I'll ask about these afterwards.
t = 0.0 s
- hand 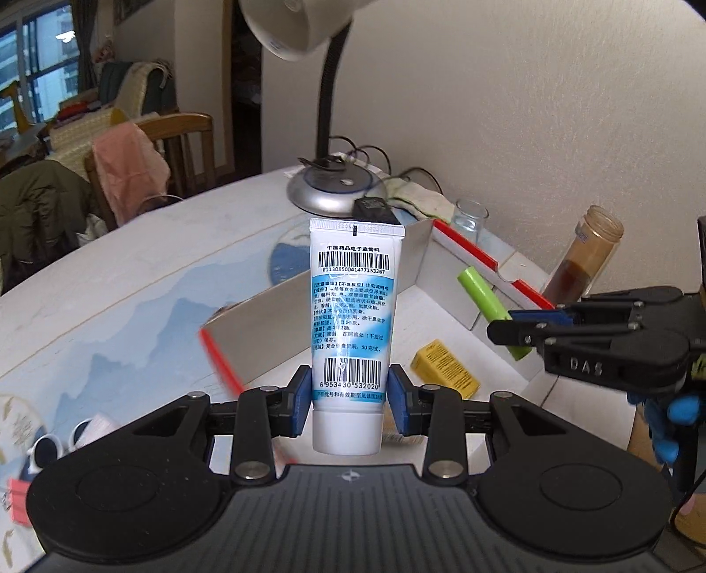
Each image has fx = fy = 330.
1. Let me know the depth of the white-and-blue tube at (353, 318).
14.0 cm
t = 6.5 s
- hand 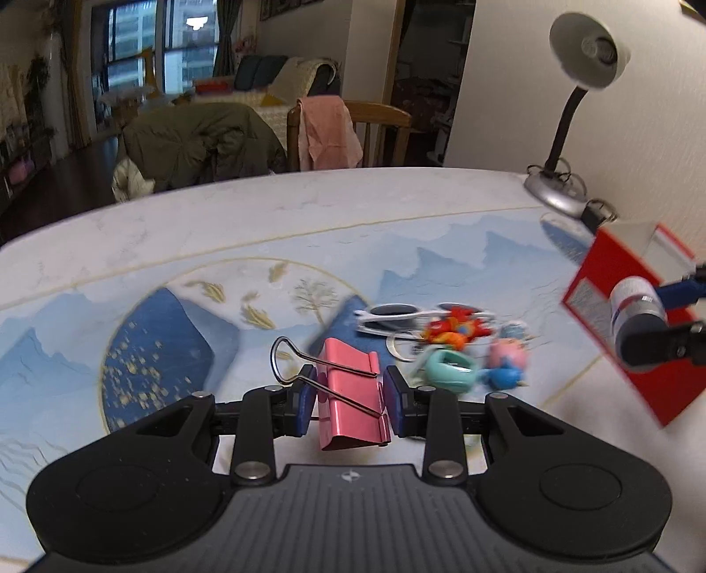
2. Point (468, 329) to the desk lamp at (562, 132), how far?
61.7 cm
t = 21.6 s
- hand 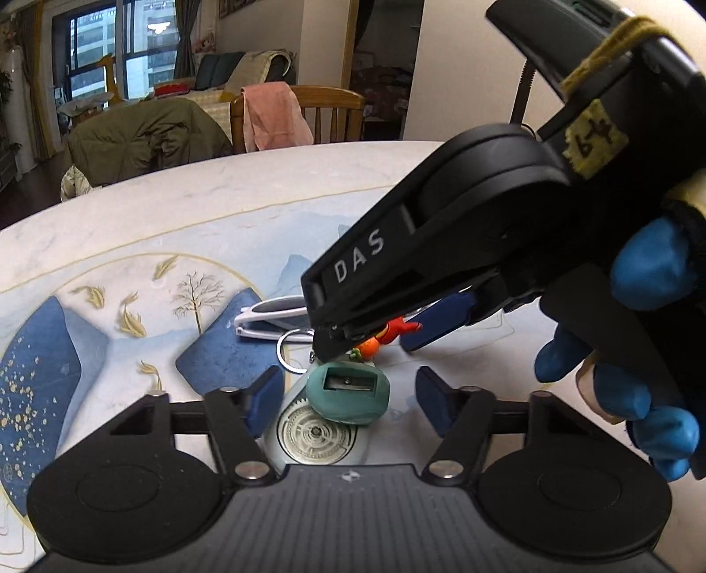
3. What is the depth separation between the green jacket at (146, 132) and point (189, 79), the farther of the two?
235.0 cm
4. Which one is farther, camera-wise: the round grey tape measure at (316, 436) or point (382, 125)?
Point (382, 125)
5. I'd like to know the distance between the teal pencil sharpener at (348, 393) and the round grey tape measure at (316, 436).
2.8 cm
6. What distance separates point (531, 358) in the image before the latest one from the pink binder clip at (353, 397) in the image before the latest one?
21.7 cm
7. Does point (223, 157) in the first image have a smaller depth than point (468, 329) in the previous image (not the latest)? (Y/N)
N
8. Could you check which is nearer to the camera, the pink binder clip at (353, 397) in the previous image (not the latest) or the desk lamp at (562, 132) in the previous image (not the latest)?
The pink binder clip
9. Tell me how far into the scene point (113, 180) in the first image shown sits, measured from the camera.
79.3 cm
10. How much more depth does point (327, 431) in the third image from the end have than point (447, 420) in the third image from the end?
5.4 cm
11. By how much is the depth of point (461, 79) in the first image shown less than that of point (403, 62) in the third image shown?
297.9 cm
